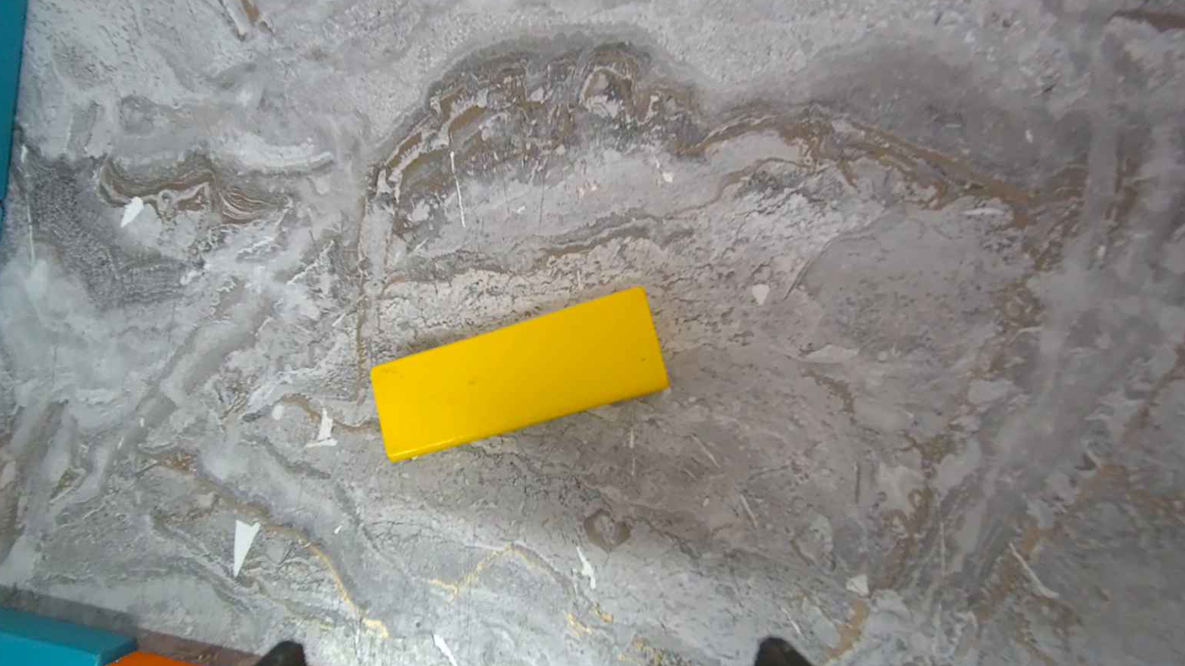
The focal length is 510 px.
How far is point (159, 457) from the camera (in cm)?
19.7
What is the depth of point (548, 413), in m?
0.158
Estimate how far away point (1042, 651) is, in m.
0.144
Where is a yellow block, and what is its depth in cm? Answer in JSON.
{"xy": [576, 358], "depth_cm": 15.7}
